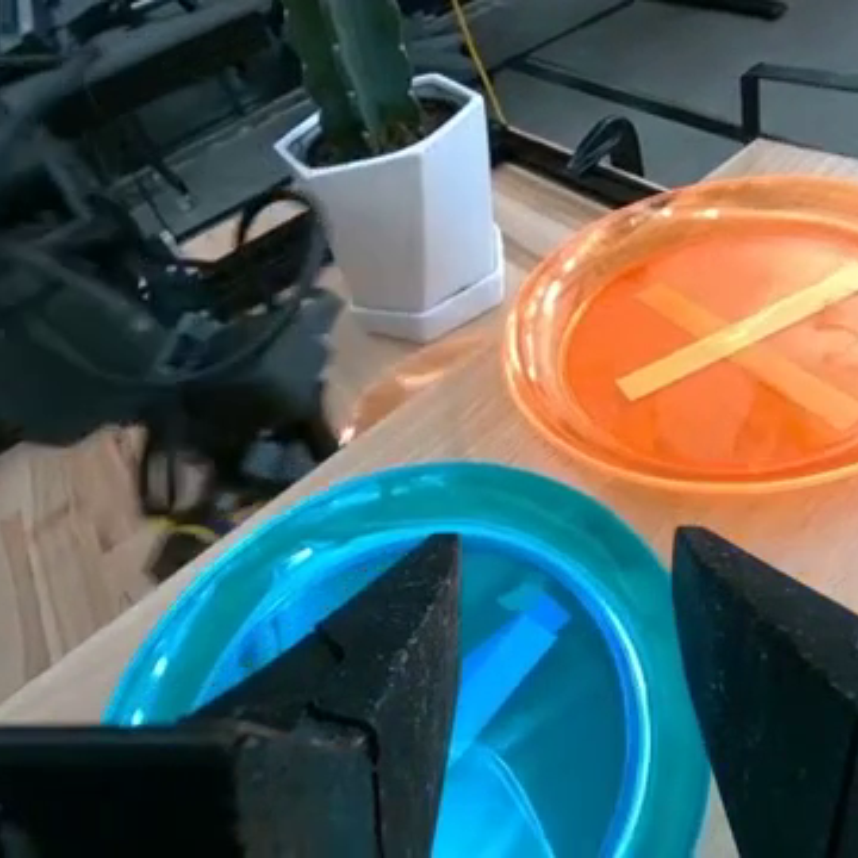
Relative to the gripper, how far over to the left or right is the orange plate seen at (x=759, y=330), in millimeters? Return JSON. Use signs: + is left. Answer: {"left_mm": -75}
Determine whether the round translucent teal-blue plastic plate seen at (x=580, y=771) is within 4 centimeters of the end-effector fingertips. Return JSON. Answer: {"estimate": false}
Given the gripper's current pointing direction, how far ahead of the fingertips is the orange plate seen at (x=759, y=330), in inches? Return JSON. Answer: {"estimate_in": 6.3}
